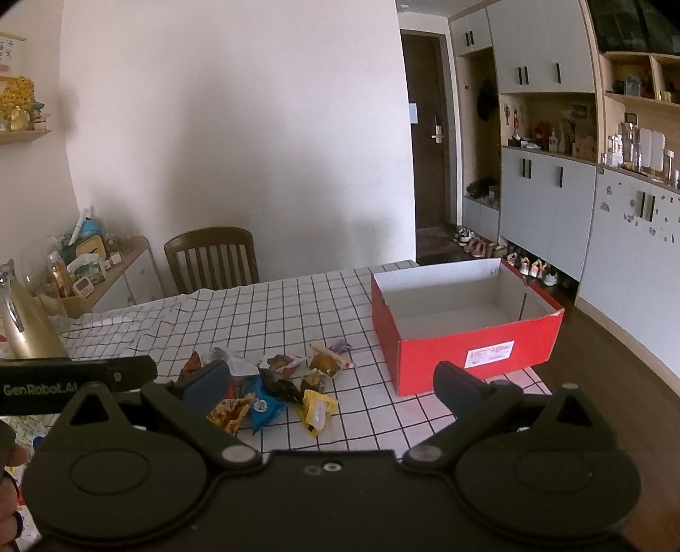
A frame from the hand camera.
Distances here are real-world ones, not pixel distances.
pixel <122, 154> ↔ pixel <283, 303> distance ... 105.3 cm
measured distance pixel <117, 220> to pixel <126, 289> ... 42.7 cm
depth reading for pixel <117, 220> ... 116.3 cm
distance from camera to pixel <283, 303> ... 71.6 cm
